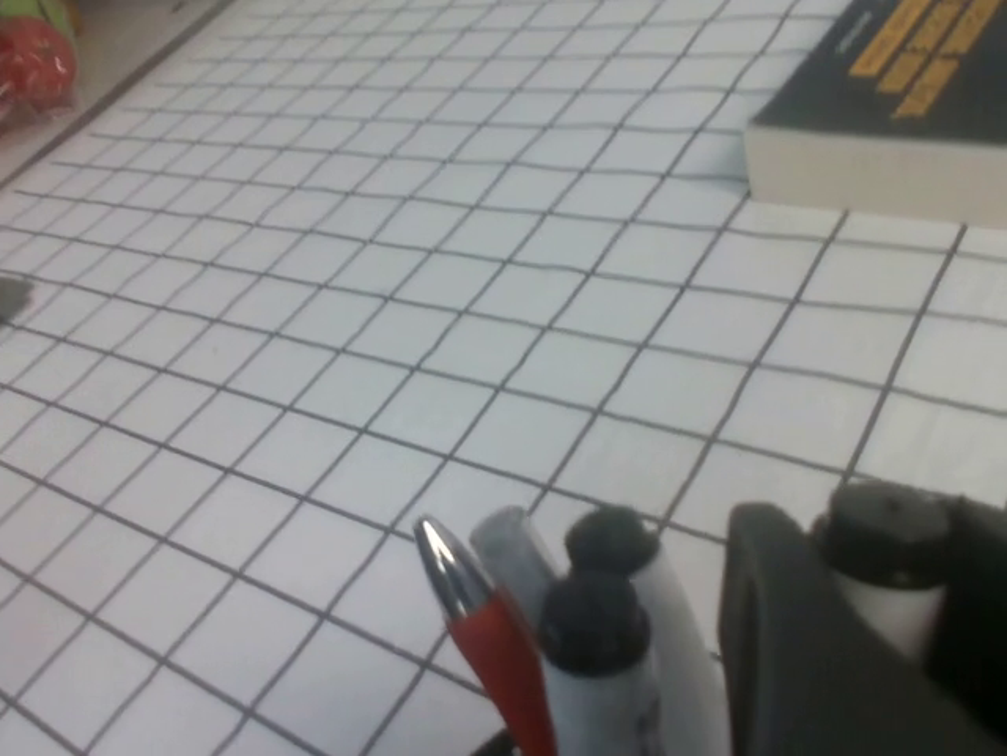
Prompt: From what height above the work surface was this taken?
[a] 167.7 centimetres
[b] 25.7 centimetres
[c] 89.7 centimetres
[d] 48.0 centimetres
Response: [b] 25.7 centimetres

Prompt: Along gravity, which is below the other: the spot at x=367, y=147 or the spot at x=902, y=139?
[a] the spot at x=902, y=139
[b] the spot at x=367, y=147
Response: [b] the spot at x=367, y=147

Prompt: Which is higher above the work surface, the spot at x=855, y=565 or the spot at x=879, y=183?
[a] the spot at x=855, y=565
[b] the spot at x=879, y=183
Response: [a] the spot at x=855, y=565

